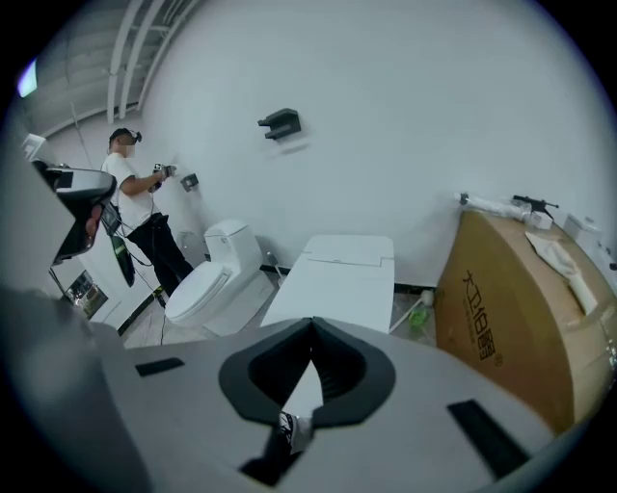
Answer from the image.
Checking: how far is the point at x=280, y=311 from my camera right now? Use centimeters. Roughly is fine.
That's 45 centimeters.
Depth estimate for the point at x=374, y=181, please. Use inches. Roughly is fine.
Estimated at 23 inches.
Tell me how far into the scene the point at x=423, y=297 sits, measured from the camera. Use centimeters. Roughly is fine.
Depth: 75 centimeters.
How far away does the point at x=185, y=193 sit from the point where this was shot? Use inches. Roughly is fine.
Approximately 51 inches.
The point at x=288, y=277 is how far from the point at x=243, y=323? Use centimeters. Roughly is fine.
Roughly 70 centimeters.
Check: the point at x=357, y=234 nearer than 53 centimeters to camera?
No
